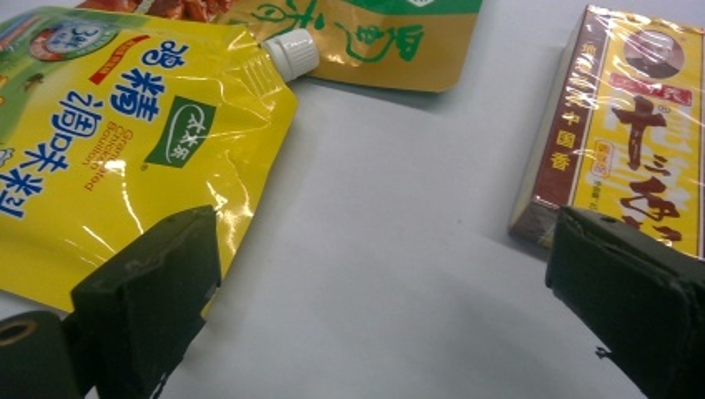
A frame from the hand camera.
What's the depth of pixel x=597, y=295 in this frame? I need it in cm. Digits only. 7.3
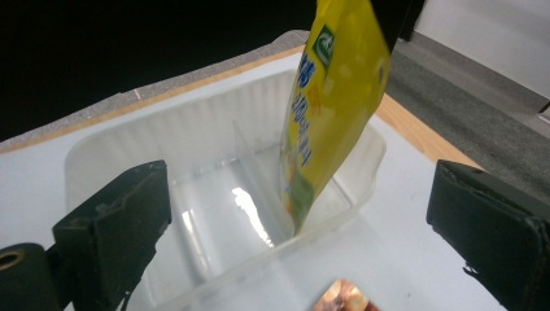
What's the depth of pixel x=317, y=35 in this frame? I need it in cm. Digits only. 18.4
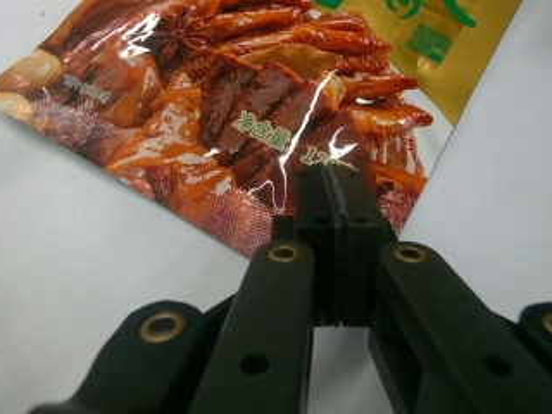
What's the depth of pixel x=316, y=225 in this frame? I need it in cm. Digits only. 7.9
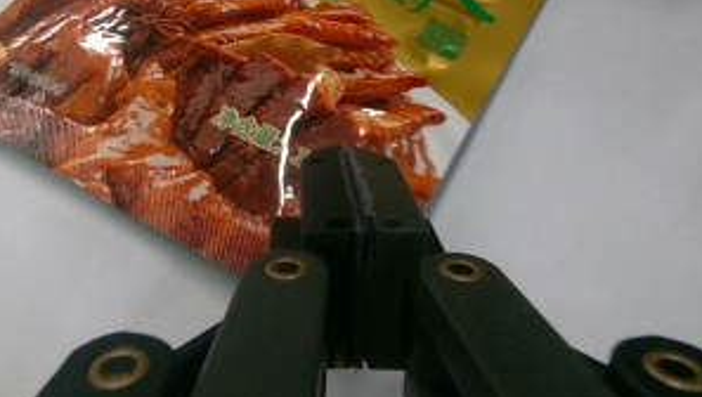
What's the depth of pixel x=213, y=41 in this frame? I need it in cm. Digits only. 15.8
